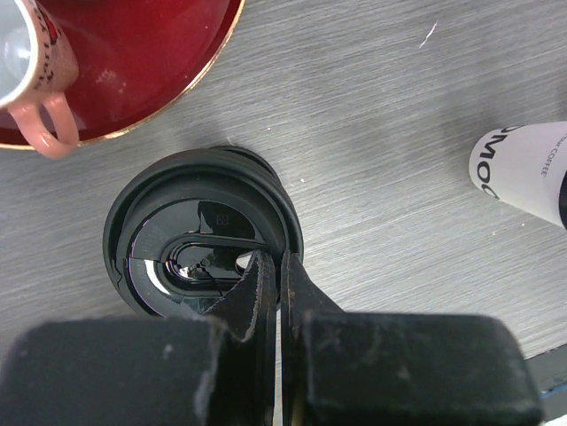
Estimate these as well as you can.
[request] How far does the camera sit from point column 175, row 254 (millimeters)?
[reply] 144 mm
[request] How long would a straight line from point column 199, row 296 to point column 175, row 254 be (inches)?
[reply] 0.9 in
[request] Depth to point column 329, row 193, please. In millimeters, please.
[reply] 307 mm
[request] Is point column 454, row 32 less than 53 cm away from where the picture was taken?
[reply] Yes
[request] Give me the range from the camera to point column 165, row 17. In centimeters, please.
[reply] 24.5 cm
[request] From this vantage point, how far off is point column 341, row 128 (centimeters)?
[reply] 29.4 cm
